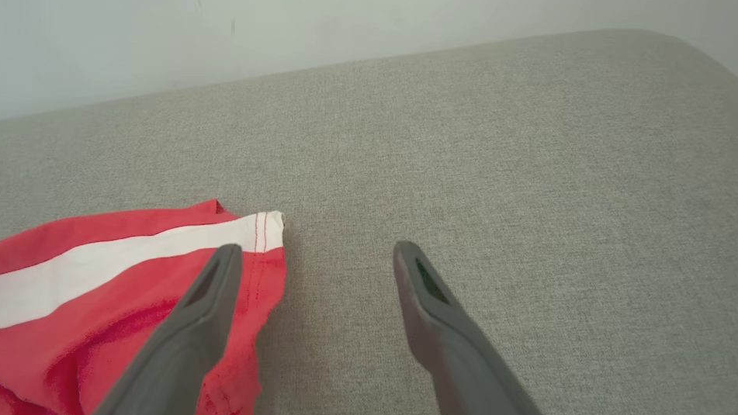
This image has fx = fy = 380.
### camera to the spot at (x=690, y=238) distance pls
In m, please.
Around 0.231 m.

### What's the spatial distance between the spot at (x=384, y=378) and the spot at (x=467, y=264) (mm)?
Around 81 mm.

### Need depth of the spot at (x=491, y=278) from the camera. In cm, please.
Around 21.8 cm.

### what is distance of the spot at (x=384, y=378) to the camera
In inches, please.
Around 7.3 in.

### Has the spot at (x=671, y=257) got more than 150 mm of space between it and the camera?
Yes.

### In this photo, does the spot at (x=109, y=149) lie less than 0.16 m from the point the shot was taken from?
No.

